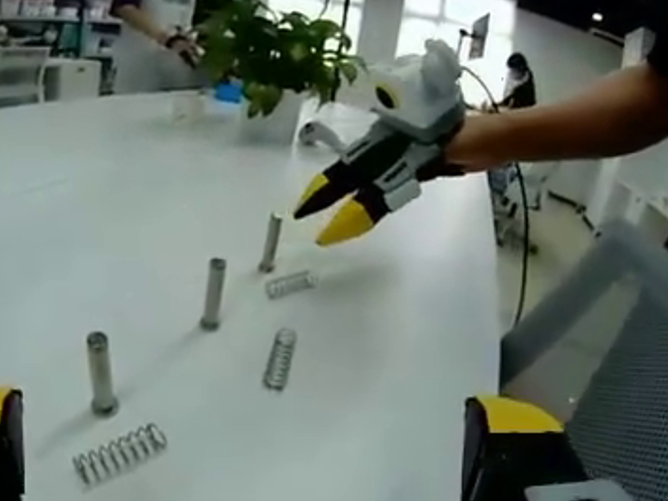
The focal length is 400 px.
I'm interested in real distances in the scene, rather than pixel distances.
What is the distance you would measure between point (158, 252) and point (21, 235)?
0.492 feet

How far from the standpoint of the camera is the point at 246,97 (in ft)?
2.620

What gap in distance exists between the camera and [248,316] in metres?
0.313

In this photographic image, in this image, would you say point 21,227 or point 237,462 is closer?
point 237,462

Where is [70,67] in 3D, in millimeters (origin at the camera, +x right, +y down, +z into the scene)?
(-1920, -1367, 2274)

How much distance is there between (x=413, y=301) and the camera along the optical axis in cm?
39.2

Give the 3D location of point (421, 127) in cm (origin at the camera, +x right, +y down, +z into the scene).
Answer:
(7.5, -10.0, 31.9)

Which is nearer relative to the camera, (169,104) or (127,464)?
(127,464)

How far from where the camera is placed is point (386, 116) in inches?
13.98

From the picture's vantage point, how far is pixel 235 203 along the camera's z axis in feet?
1.685

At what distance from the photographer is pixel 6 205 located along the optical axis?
35.2 centimetres

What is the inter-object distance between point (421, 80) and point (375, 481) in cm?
29.0

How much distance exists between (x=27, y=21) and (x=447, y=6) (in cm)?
530.4

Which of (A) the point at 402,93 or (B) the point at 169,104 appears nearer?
(A) the point at 402,93

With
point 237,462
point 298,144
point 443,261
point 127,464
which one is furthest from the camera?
point 298,144

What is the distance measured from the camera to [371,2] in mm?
4718

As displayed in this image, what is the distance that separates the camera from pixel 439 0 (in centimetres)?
445.2

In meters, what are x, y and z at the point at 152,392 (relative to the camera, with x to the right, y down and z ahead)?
(-0.108, 0.091, 0.218)

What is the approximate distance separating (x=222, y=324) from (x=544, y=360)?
293mm

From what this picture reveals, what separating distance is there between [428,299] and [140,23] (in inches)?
55.38

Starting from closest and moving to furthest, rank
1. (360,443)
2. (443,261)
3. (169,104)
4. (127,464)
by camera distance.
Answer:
(127,464), (360,443), (443,261), (169,104)

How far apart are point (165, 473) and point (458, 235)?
0.520 meters

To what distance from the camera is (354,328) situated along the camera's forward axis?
0.333 meters
